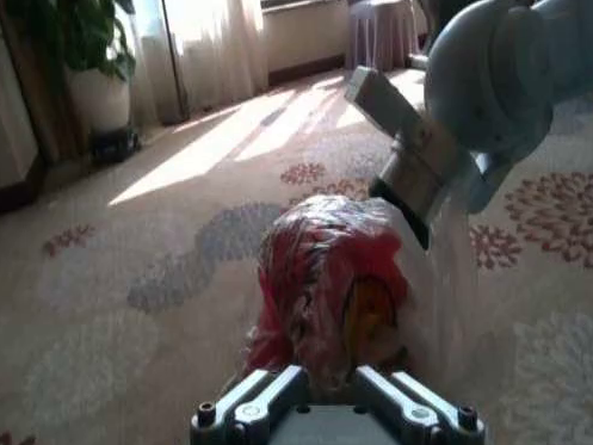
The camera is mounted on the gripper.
farther from lens, the spot at (339, 31) or the spot at (91, 94)	the spot at (339, 31)
the spot at (82, 416) observed depth	88 cm
foreground pick, the spot at (112, 105) vs the spot at (211, 13)	the spot at (112, 105)
camera depth of the spot at (180, 8)	291 cm
